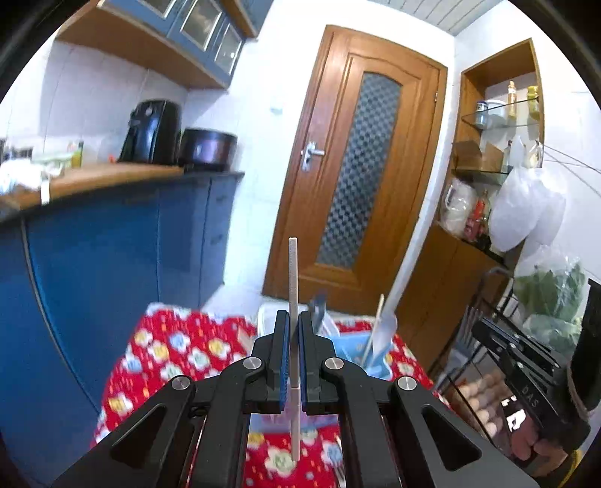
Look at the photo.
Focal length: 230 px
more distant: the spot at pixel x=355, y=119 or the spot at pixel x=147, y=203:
spot at pixel x=355, y=119
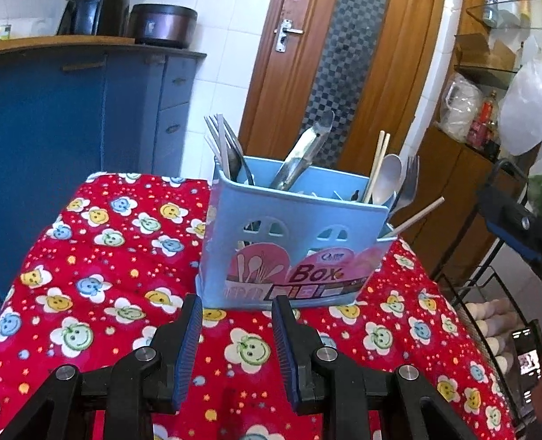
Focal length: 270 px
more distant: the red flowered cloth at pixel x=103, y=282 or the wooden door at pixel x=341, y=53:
wooden door
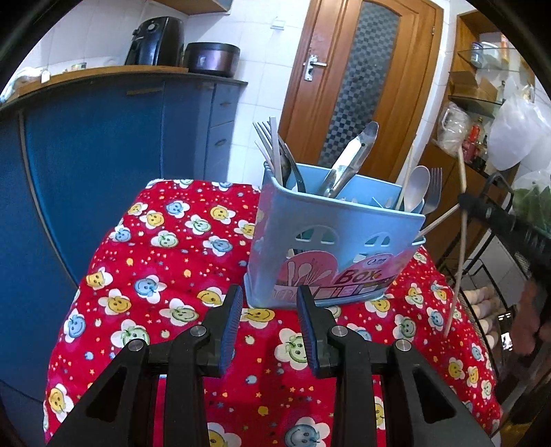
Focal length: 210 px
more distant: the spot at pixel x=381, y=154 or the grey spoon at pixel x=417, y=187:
spot at pixel x=381, y=154
